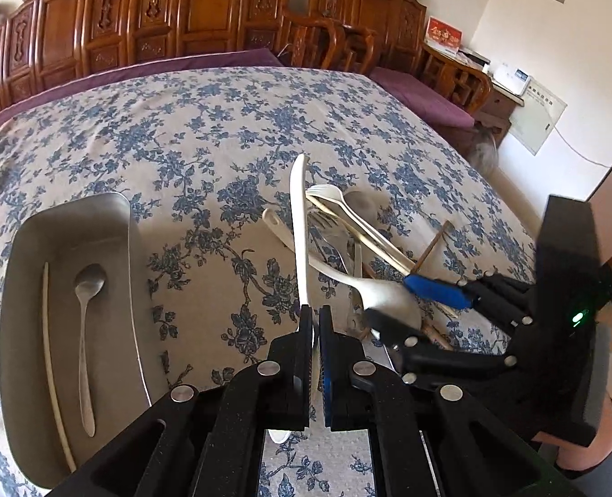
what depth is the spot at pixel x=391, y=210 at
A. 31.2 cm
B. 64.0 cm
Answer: A.
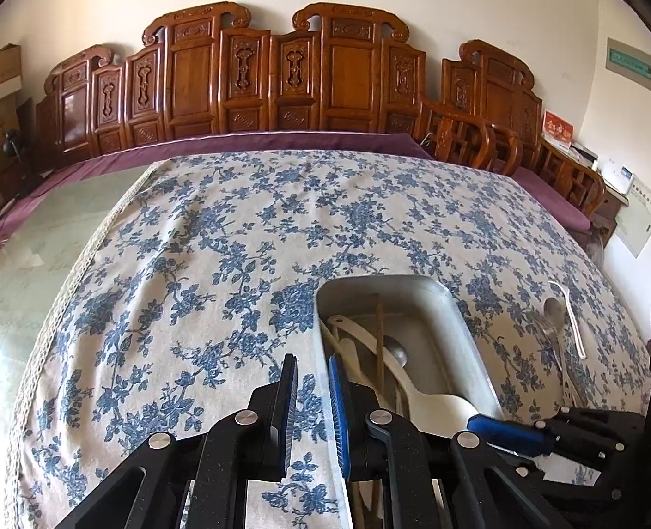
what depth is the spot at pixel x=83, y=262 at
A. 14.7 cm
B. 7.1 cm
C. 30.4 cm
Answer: C.
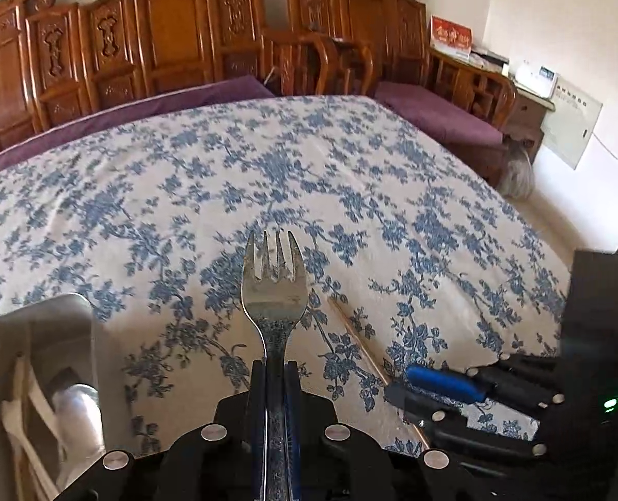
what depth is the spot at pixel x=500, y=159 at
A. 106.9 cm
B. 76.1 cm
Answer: A.
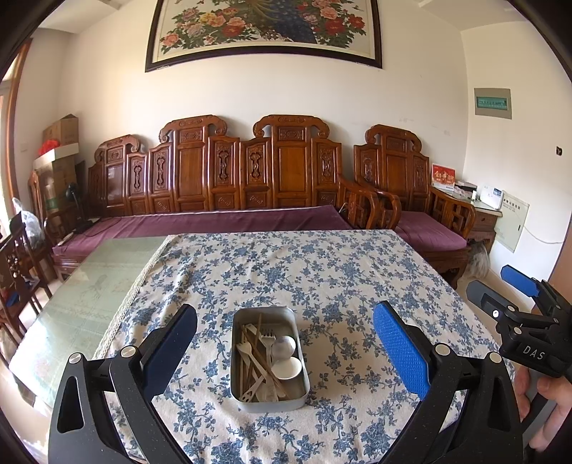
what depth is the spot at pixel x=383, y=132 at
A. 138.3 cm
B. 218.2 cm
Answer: A.
